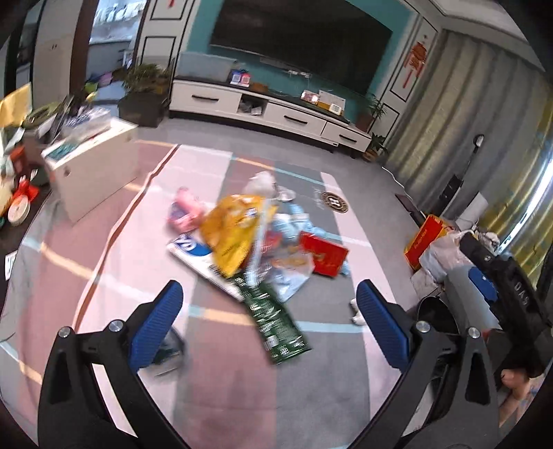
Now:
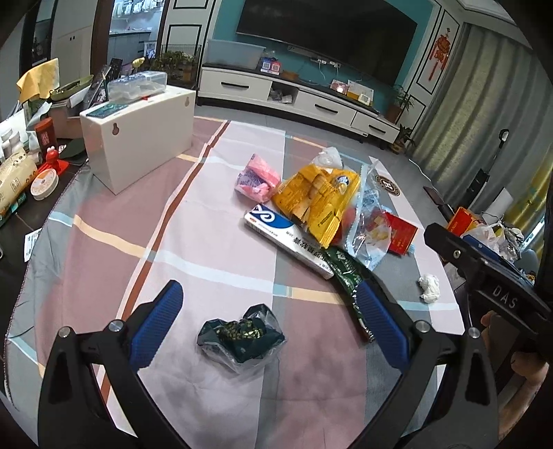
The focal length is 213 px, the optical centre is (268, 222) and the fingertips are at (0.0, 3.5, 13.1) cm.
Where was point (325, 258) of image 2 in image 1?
[237, 284]
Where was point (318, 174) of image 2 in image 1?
[229, 206]
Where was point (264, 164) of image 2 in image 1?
[188, 196]
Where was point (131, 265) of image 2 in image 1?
[81, 286]
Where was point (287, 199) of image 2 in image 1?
[207, 228]
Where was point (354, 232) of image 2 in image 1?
[257, 262]
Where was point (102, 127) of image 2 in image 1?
[56, 171]
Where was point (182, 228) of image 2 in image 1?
[120, 255]
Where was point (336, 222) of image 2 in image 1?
[242, 253]
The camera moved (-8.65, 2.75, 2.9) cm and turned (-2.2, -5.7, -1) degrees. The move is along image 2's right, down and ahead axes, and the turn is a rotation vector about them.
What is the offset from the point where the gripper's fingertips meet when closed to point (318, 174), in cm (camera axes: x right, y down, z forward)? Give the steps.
In image 1: (229, 206)
Lens distortion: small
Corrected for the turn = (229, 206) rotated by (2.2, 5.7, 1) degrees = (251, 198)
Shift in x = 251 - 318 = -67 px
Pixels from centre = 251 - 268 = -17 px
Depth = (focal length * move right - pixels from centre * move ahead) / shift = (213 * (-8.65) - (-17) * 2.9) / (-67) = (-1842.45 - (-49.3)) / (-67) = -1793.15 / (-67) = 26.8 cm
Right of the camera ~ 6.4 cm
Down from the camera ~ -6.2 cm
Offset = (right, down, depth) - fingertips = (6.4, -6.2, 26.8) - (0.0, 3.5, 13.1) = (6.4, -9.7, 13.7) cm
Between the fingers? no
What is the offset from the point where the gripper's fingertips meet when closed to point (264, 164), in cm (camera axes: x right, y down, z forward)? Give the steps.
In image 1: (188, 196)
Lens distortion: too large to triangulate
Depth by eye ~ 28.7 cm
Right of the camera ~ -0.6 cm
Down from the camera ~ -8.0 cm
Offset = (right, down, depth) - fingertips = (-0.6, -8.0, 28.7) - (0.0, 3.5, 13.1) = (-0.6, -11.5, 15.6) cm
Between the fingers? no
